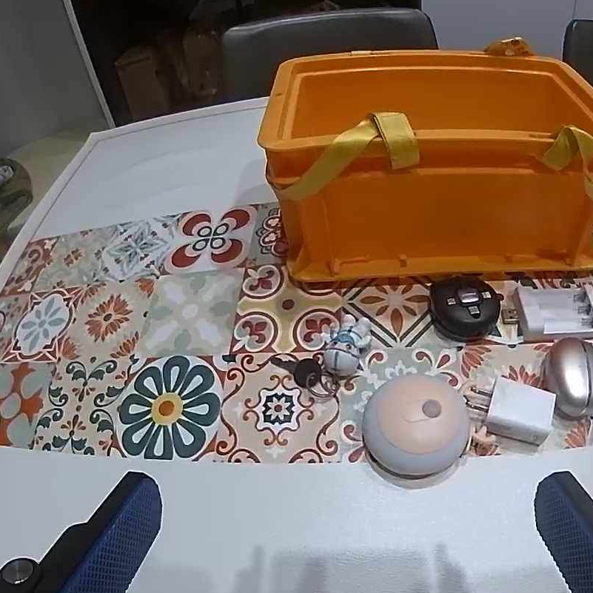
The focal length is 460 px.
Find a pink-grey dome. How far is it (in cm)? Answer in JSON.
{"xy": [413, 429], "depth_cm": 28.2}
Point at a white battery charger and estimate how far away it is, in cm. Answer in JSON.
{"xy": [561, 311], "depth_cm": 35.8}
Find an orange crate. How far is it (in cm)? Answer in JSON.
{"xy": [450, 163], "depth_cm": 29.5}
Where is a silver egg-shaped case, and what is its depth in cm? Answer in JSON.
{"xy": [576, 377], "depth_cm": 29.6}
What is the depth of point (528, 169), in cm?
29.4
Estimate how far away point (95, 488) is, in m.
0.304
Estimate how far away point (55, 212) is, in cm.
53.2
